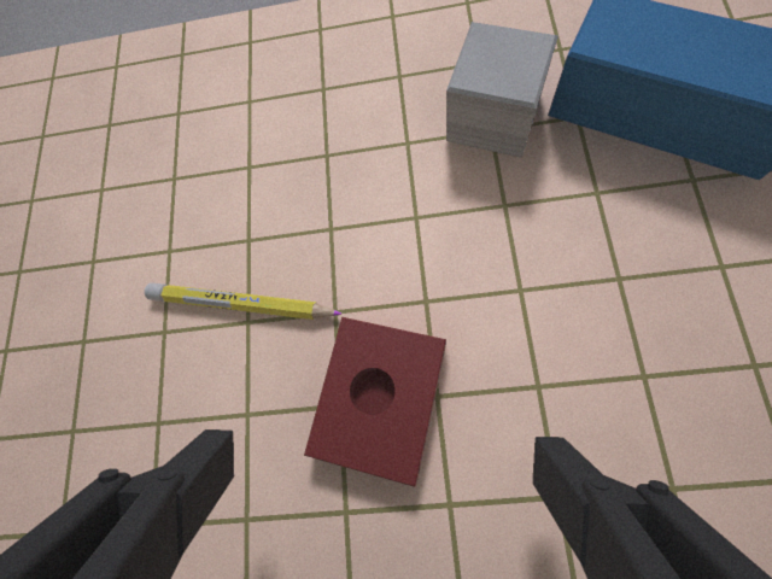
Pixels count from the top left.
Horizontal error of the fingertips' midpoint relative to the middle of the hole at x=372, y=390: 2.6 centimetres
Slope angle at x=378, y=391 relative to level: 0 degrees
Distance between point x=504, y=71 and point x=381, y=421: 16.1 centimetres
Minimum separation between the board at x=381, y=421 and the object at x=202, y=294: 0.4 centimetres
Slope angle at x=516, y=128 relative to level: 90 degrees
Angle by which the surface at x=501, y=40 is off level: 0 degrees
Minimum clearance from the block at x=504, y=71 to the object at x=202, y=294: 10.6 centimetres
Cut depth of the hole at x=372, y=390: 0.9 centimetres
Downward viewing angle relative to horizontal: 72 degrees
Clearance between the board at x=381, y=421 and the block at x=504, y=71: 10.3 centimetres
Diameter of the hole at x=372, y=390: 2.0 centimetres
